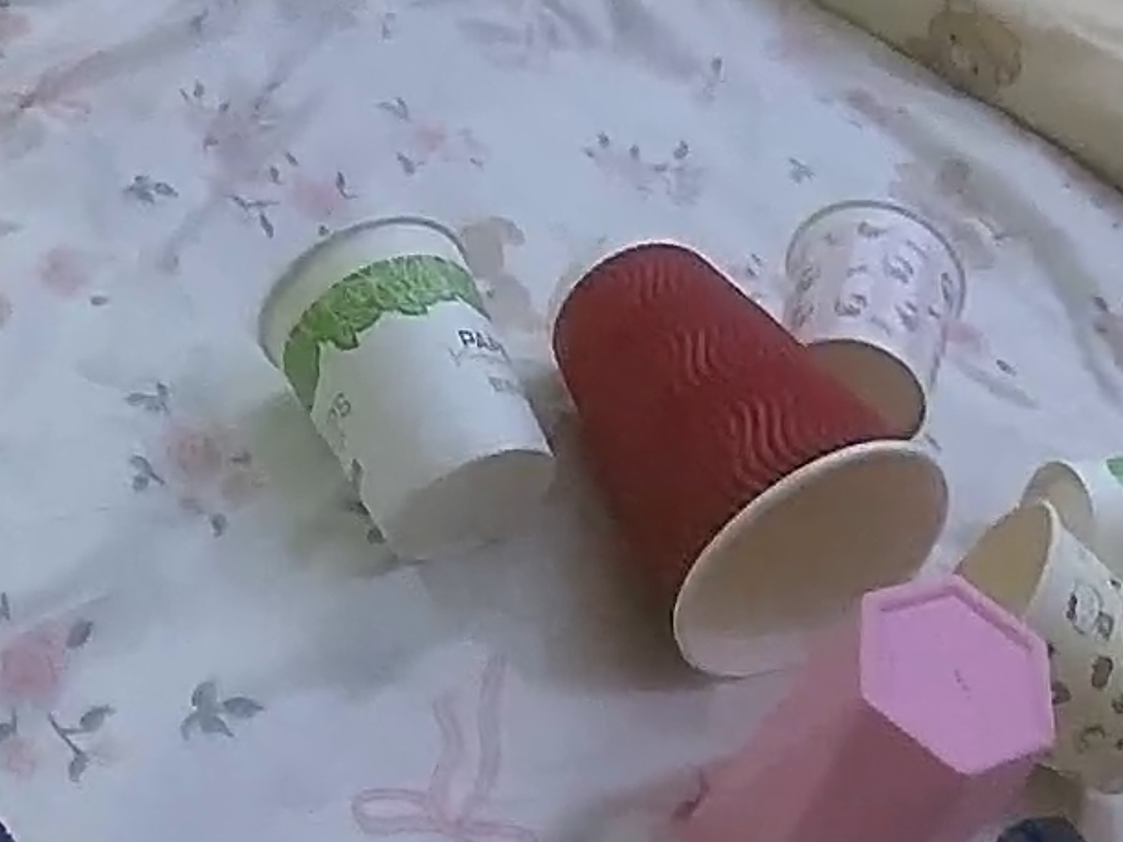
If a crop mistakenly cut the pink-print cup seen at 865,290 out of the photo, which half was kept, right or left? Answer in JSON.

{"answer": "left"}

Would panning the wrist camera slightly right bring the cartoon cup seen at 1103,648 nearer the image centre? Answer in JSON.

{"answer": "yes"}

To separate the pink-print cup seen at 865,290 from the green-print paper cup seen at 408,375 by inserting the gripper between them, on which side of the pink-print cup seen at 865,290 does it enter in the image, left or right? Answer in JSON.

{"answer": "left"}

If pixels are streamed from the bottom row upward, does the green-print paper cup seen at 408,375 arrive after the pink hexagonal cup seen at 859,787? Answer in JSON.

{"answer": "yes"}

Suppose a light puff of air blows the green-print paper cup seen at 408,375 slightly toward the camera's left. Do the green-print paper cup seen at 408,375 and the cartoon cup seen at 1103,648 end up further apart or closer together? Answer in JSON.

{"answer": "further apart"}

